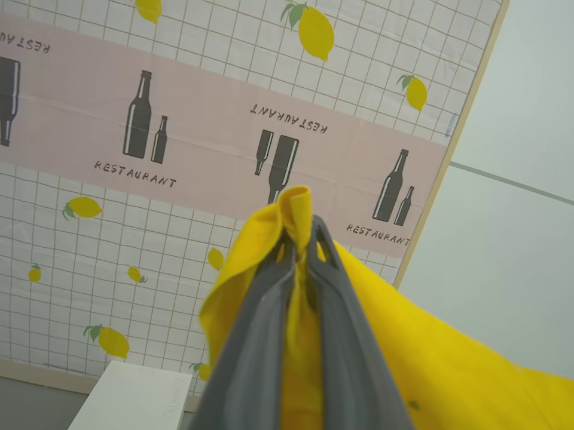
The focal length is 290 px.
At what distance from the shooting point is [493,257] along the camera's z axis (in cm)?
99.0

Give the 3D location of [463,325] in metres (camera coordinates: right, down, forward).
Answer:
(0.629, 0.395, 1.034)

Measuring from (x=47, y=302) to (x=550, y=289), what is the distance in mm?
1612

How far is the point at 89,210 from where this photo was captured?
64.4cm

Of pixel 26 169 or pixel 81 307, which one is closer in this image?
pixel 26 169

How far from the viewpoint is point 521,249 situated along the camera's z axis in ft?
3.253

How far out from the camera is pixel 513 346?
44.10 inches

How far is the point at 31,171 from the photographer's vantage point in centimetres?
60.7

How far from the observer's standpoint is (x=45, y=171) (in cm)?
60.9

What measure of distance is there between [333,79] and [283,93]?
114mm

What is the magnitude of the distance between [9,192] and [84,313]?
0.331 m

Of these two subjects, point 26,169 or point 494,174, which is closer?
point 26,169

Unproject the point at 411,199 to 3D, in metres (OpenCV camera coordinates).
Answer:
(0.304, -0.041, 0.709)

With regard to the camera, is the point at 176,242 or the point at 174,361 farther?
the point at 174,361

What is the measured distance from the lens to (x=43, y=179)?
61.4 cm

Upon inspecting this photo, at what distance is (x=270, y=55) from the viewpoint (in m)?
0.586

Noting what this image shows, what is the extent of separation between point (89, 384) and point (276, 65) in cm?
95.0
